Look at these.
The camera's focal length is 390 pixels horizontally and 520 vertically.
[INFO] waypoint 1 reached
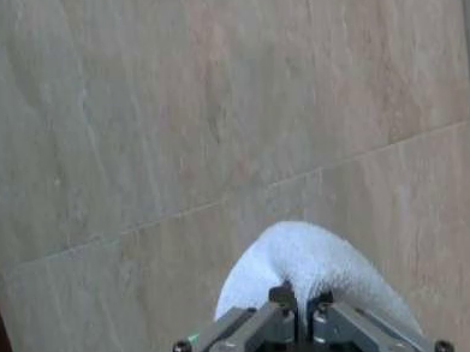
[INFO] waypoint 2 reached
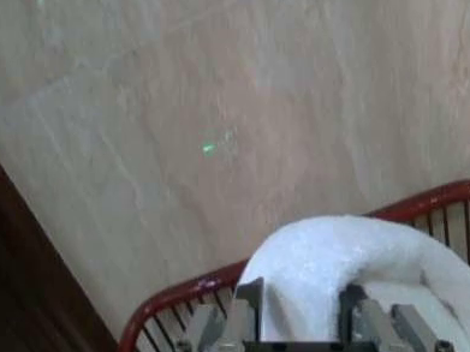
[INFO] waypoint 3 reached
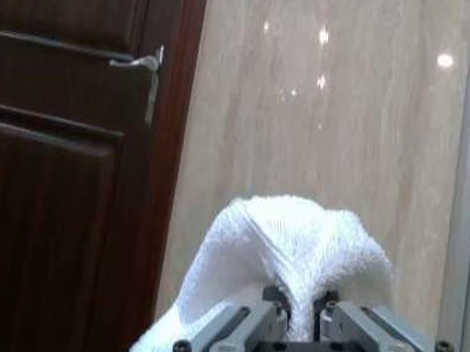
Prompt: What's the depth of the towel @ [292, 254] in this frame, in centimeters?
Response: approximately 20.7 centimeters

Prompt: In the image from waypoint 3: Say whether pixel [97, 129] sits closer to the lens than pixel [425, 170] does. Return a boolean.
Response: false

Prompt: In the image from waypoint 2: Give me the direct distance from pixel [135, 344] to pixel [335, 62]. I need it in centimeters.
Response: approximately 28.6 centimeters

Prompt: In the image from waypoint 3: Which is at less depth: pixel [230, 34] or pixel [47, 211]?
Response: pixel [230, 34]

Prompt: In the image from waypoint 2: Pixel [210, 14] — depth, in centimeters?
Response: approximately 29.3 centimeters

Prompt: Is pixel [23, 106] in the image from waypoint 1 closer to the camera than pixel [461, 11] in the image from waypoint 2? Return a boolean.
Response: false

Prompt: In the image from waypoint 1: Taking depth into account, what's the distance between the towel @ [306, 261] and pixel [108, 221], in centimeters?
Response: approximately 24.2 centimeters

